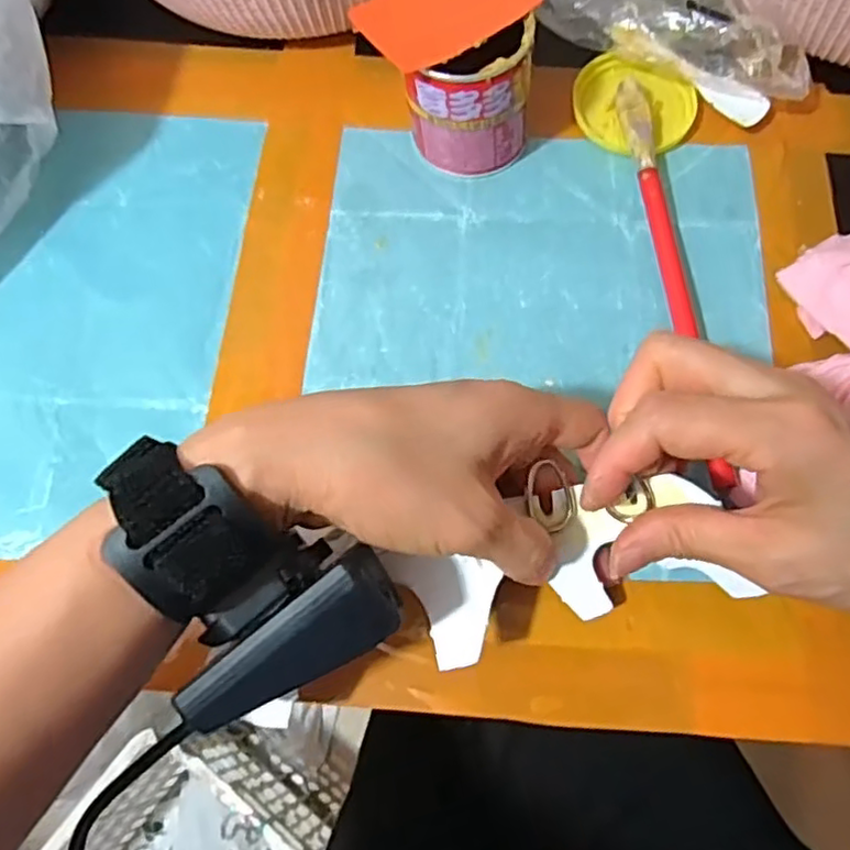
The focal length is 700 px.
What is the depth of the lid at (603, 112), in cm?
38.3
